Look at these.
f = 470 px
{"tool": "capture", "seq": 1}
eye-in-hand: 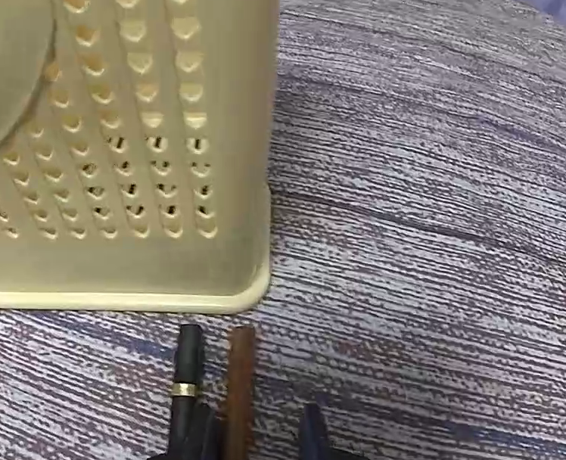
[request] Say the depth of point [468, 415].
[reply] It's about 12.6 cm away.
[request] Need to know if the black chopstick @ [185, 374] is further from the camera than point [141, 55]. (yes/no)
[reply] yes
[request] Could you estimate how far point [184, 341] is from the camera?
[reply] Roughly 13.2 cm.
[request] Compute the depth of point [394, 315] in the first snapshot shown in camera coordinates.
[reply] Maybe 14.8 cm.
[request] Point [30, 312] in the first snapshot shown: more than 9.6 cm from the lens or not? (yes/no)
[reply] yes
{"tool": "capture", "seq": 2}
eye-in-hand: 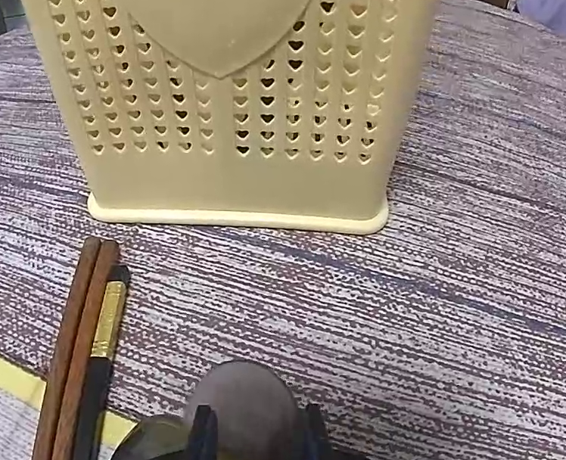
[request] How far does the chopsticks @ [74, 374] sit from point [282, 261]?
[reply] Best guess: 8.9 cm.
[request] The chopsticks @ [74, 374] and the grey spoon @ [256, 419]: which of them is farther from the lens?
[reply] The chopsticks is more distant.
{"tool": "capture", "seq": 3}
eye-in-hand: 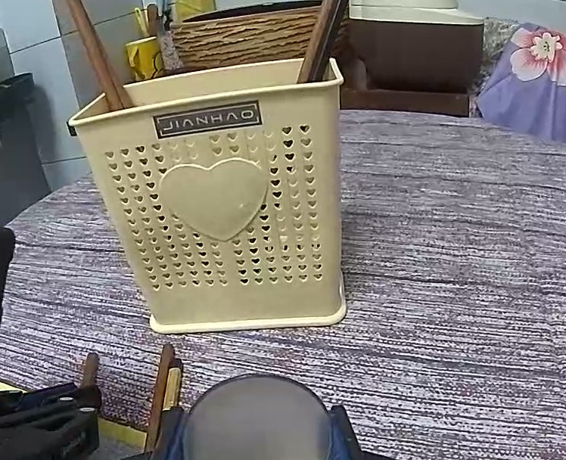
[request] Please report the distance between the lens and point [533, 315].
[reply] The depth is 27.6 cm.
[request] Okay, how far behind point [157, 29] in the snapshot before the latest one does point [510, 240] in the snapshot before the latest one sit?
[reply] It's 6.4 cm farther away.
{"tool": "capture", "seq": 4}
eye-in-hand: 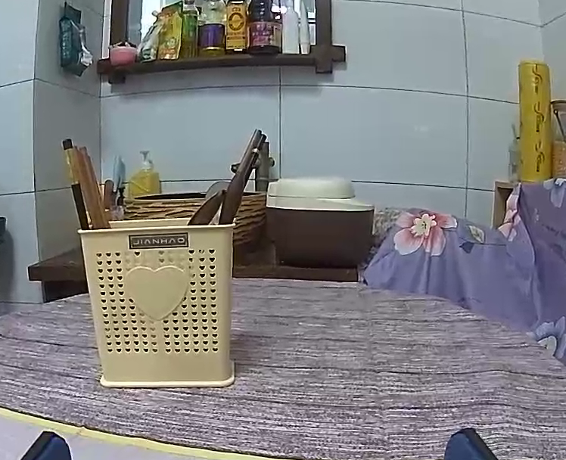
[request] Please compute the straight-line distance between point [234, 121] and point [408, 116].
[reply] They're about 53.8 cm apart.
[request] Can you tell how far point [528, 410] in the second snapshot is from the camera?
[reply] Close to 14.0 cm.
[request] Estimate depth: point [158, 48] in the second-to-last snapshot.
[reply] It's about 110.8 cm away.
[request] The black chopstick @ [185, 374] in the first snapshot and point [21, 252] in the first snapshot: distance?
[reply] About 6.1 cm, straight-line.
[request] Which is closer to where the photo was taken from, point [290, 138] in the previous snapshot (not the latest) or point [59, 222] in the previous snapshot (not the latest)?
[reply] That's point [290, 138] in the previous snapshot (not the latest).
